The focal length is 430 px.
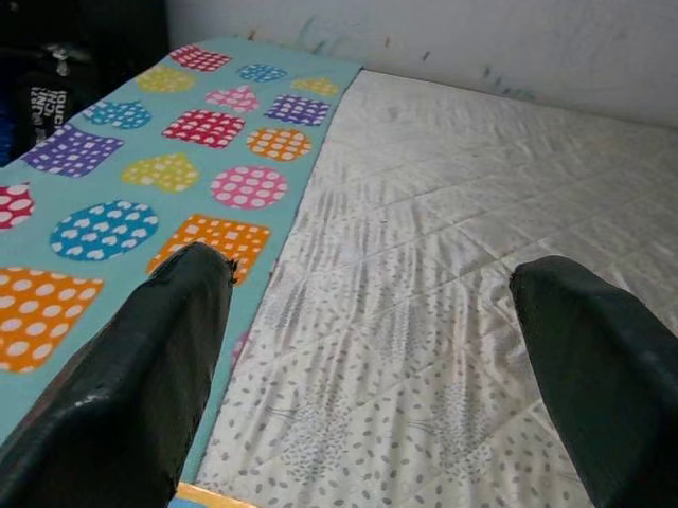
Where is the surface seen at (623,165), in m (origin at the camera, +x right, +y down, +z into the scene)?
(0.656, -0.200, 0.989)

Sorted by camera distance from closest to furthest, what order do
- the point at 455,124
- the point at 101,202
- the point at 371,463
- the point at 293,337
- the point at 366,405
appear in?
the point at 371,463
the point at 366,405
the point at 293,337
the point at 101,202
the point at 455,124

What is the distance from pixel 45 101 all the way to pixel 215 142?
546mm

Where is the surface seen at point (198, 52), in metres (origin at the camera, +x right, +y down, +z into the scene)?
(-0.372, -0.526, 1.121)

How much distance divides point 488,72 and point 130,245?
43.19 inches

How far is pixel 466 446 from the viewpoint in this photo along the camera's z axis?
423 millimetres

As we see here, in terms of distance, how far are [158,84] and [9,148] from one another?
500 millimetres

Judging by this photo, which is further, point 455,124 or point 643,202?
point 455,124

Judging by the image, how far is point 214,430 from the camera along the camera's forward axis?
1.325ft

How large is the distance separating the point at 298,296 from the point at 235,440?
7.62 inches

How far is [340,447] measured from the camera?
0.407 metres

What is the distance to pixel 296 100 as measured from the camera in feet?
3.291

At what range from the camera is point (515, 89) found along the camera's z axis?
1.252 m

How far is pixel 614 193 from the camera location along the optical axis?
2.881ft

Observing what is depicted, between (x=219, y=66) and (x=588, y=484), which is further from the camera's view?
(x=219, y=66)

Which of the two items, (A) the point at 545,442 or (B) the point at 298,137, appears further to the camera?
(B) the point at 298,137

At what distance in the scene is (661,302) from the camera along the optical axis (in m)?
0.632

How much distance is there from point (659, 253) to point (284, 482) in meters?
0.721

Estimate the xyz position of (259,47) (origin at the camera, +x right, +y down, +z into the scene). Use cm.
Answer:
(-23.5, -59.4, 123.5)

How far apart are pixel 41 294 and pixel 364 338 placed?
383 mm

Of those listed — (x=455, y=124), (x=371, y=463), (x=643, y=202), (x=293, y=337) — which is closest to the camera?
(x=371, y=463)

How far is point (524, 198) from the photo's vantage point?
0.811m

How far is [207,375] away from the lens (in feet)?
0.288
